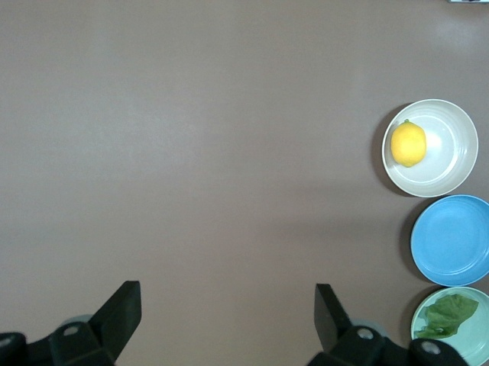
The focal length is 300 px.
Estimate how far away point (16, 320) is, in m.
0.62
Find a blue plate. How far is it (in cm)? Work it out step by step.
Position in the image: (451, 232)
Edge pixels: (450, 196), (450, 286)
Size in pixels = 286 - 196 = 90 px
Actual size ~ 19.4 cm
Depth = focal length * actual size / size in pixels = 300 * 19.4 / 90 = 64.7 cm
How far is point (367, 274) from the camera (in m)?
0.64
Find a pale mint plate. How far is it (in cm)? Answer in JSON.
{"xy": [471, 339], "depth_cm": 64.3}
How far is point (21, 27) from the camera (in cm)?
57.0
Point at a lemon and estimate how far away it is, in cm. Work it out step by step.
Position in the image: (408, 142)
Edge pixels: (408, 120), (408, 166)
Size in pixels = 166 - 120 = 46 px
Actual size ~ 9.1 cm
Depth = focal length * actual size / size in pixels = 300 * 9.1 / 46 = 59.3 cm
